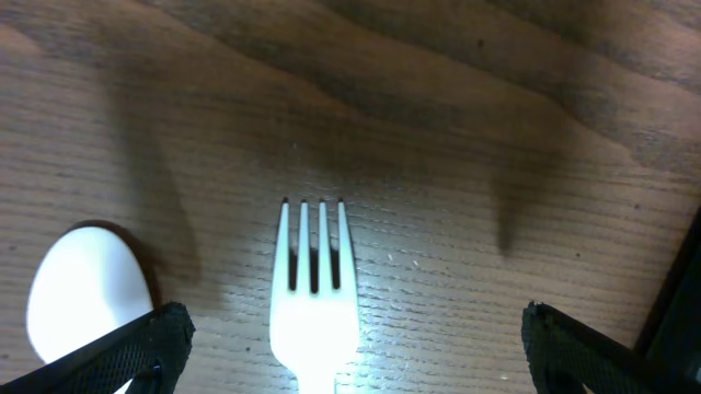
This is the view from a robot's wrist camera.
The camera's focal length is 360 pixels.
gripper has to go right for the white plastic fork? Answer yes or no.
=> no
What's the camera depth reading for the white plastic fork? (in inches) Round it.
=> Its depth is about 4 inches.
